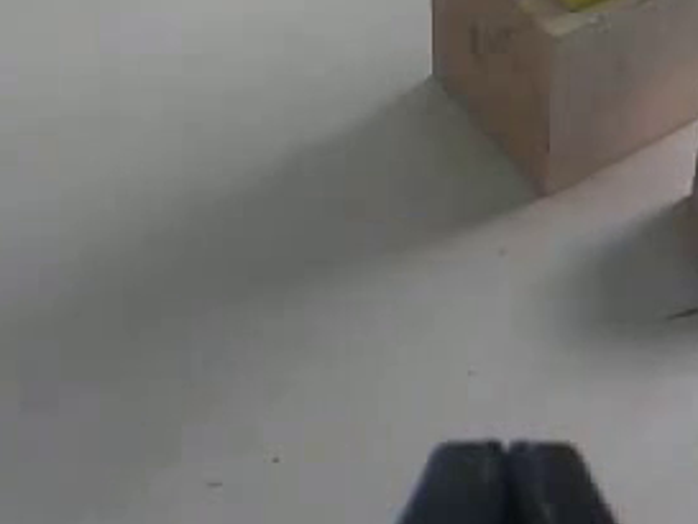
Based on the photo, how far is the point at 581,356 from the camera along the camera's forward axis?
1.377 ft

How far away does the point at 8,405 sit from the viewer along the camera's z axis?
42.8 cm

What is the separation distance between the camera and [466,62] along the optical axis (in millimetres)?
471

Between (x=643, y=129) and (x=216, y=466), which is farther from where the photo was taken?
(x=643, y=129)

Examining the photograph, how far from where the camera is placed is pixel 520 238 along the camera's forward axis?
0.453 metres

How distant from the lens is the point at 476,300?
17.22 inches

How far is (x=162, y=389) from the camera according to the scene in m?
0.426

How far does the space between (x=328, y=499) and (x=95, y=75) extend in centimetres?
21.7

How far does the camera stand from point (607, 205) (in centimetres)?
45.9

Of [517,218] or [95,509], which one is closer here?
[95,509]

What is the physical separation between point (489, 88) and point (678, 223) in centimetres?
8.6

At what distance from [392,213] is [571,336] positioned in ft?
0.275

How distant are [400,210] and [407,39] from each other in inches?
3.70

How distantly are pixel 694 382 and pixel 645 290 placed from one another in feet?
0.132

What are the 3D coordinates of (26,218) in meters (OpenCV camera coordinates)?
(-0.116, -0.016, 0.476)

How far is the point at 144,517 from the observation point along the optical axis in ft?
1.306

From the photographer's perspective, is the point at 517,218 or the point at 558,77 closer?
the point at 558,77

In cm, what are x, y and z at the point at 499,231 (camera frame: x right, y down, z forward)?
(5.5, -1.1, 45.6)

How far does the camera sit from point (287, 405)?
41.8cm

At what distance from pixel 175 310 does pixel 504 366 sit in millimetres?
116

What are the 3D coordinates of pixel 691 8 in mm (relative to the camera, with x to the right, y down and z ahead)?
(120, -89, 428)
